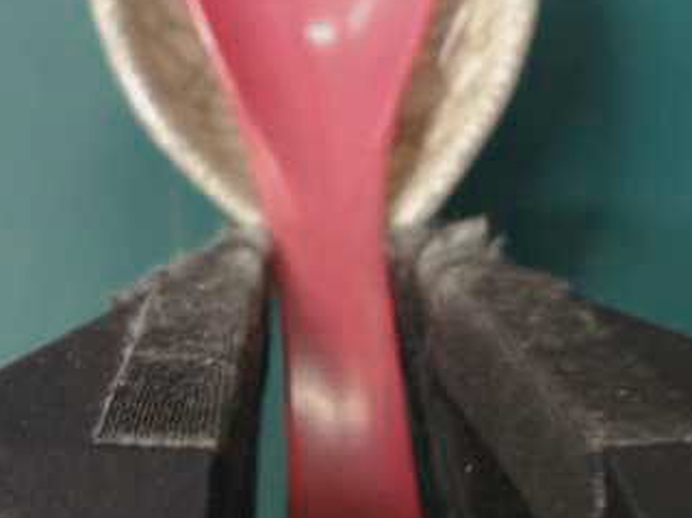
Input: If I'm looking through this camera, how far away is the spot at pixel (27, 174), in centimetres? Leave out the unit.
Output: 20.0
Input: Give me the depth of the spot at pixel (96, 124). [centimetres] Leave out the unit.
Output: 20.5
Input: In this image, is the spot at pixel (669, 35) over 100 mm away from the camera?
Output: yes
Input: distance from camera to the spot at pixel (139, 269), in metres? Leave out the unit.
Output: 0.193
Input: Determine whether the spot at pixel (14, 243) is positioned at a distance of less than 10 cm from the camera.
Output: no
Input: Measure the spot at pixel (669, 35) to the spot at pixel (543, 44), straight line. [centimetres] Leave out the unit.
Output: 1.9
